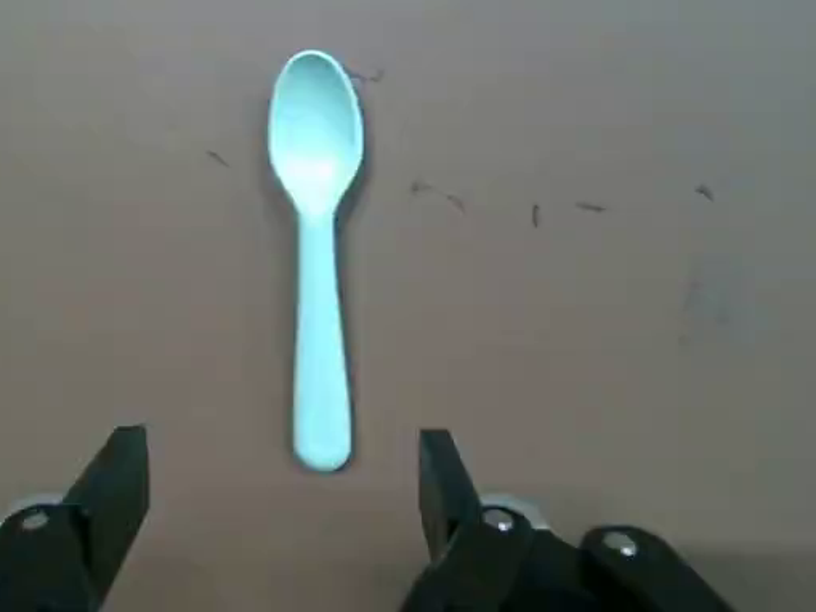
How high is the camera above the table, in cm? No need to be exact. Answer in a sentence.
The camera is at 22 centimetres.

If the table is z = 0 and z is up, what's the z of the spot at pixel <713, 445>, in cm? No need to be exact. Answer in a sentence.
It's 0 centimetres up.

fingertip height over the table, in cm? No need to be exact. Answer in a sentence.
The drop is 8 centimetres.

